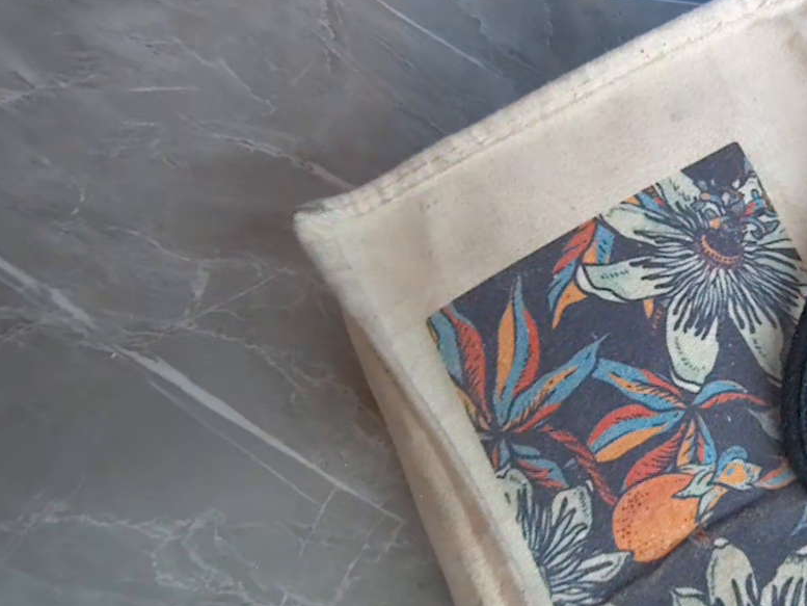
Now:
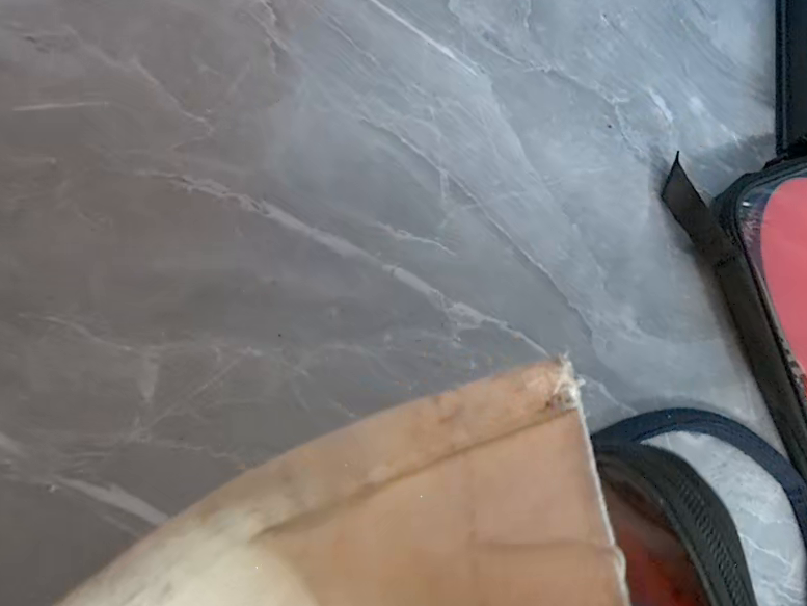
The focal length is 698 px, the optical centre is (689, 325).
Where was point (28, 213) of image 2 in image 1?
[128, 159]
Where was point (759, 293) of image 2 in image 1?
hidden
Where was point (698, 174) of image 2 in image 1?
hidden
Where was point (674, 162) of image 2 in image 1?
hidden
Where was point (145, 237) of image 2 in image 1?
[213, 181]
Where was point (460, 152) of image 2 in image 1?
hidden
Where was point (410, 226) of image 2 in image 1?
hidden
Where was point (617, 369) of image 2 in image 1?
hidden
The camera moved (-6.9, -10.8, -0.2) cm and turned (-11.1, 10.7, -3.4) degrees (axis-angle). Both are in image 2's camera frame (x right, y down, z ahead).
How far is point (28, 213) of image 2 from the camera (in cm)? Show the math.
Match in image 1: (128, 159)
Lens distortion: small, but non-square pixels can throw off triangulation
Estimated depth: about 25.4 cm
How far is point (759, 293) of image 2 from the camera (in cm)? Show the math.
Match in image 1: hidden, so can't triangulate
Estimated depth: about 42.8 cm
